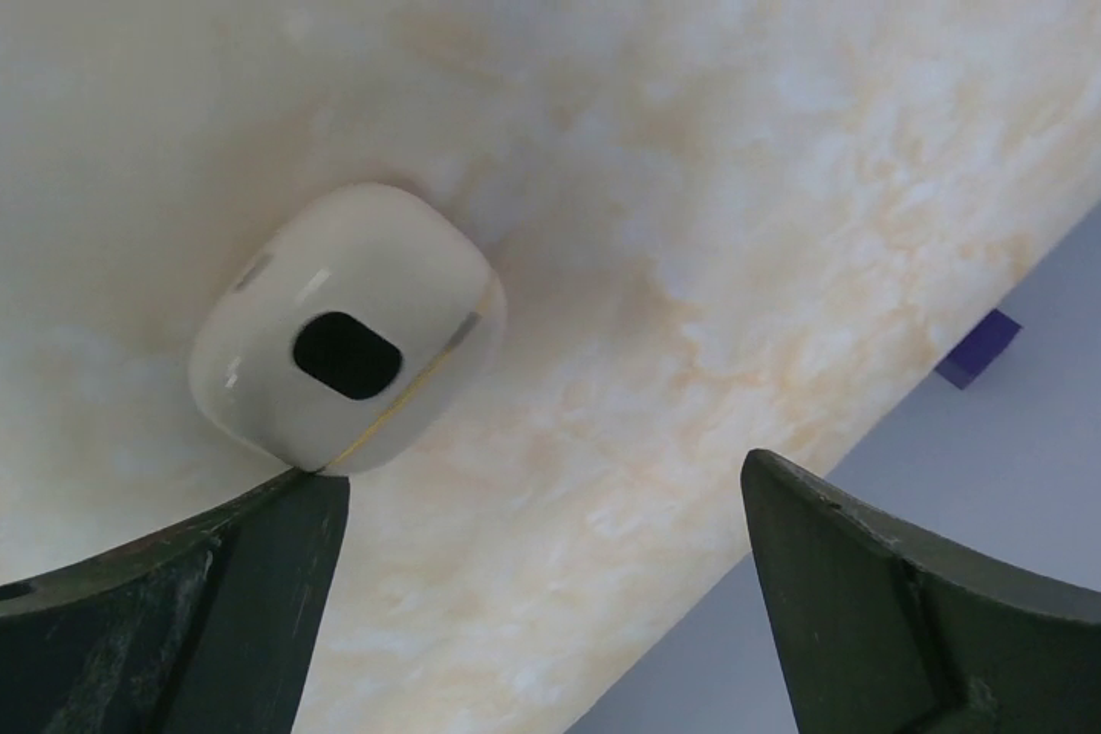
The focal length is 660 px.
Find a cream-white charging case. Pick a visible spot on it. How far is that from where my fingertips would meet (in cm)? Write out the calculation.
Where the fingertips would meet: at (543, 463), depth: about 14.9 cm
Cream-white charging case: at (352, 332), depth: about 11.2 cm
Forward = object depth - fingertip depth = 11.2 - 14.9 = -3.7 cm
Right of the fingertips: about -3.2 cm
Down from the fingertips: about -2.7 cm
Distance = sqrt(forward^2 + right^2 + down^2) = sqrt((-3.7)^2 + (-3.2)^2 + (-2.7)^2) = 5.6 cm
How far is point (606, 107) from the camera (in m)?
0.13
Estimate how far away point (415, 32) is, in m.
0.11
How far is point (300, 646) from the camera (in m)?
0.12
